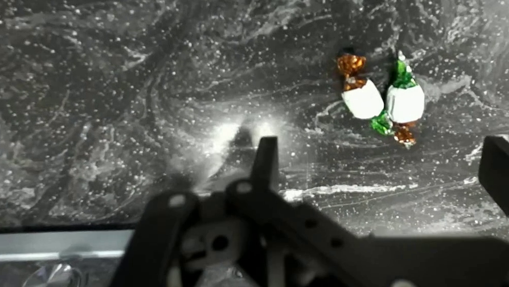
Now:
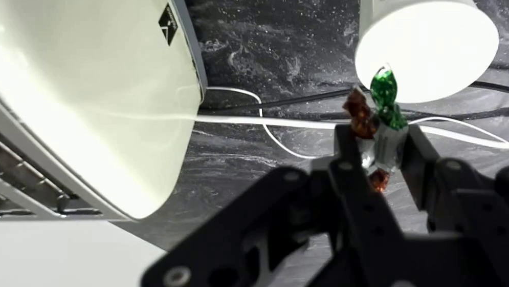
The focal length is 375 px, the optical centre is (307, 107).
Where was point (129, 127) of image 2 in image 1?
out of view
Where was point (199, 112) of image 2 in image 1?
out of view
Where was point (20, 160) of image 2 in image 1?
out of view
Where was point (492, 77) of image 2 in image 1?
out of view
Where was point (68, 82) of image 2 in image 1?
out of view
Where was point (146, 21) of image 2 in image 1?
out of view
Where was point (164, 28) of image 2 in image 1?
out of view
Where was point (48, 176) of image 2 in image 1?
out of view
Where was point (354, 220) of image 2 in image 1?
on the gripper
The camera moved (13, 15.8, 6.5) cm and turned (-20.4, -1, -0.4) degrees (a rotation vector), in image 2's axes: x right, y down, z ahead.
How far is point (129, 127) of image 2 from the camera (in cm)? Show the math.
In image 1: out of view, so can't triangulate
Estimated depth ~ 25.3 cm
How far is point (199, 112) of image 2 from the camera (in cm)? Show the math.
In image 1: out of view, so can't triangulate
Estimated depth ~ 45.6 cm
